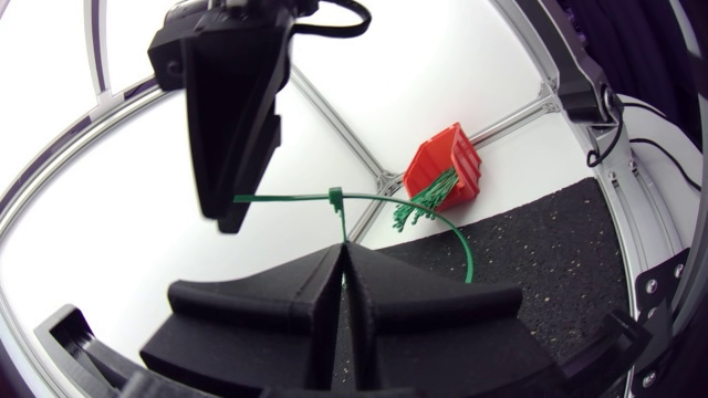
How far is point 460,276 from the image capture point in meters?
0.344

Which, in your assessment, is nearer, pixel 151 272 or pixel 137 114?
pixel 151 272

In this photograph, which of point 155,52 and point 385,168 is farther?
point 385,168

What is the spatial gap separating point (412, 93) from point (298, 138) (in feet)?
1.362

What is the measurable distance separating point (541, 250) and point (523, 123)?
0.472 meters

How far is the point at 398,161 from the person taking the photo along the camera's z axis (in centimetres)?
93.7

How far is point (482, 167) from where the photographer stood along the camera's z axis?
0.591 meters

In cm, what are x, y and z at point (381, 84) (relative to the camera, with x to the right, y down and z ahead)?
(12.5, -31.9, 78.7)

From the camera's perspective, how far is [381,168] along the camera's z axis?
98.8cm

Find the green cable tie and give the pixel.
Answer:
(335, 199)

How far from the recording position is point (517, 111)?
1.907 feet

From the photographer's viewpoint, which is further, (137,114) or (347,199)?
(347,199)

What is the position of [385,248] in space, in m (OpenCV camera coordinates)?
(0.105, 0.171, 0.608)

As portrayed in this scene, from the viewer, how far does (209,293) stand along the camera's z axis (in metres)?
0.038

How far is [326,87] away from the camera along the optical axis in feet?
2.983

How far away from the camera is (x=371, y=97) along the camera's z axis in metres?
0.839

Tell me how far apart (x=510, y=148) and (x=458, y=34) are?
1.135 ft

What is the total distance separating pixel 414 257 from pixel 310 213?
15.24 inches
